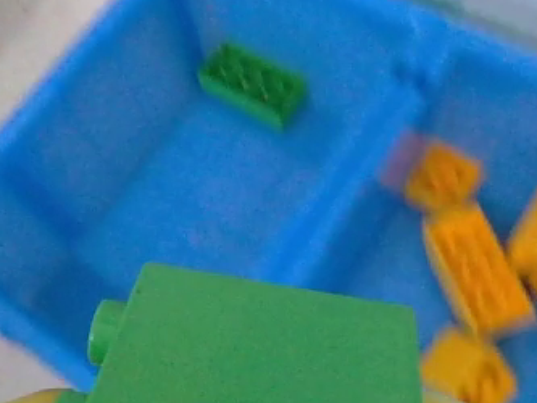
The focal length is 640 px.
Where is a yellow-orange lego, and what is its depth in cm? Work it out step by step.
Pixel: (486, 294)
Opposite edges: (445, 211), (505, 331)
Apparent span = √((505 − 445)² + (331 − 211)²) = 134 px
True span ≈ 6.8 cm
Distance from the camera = focal length × true span / apparent span = 640 × 6.8 / 134 = 32.5 cm
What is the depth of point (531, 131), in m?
0.300
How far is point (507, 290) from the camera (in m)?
0.321
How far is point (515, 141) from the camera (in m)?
0.315
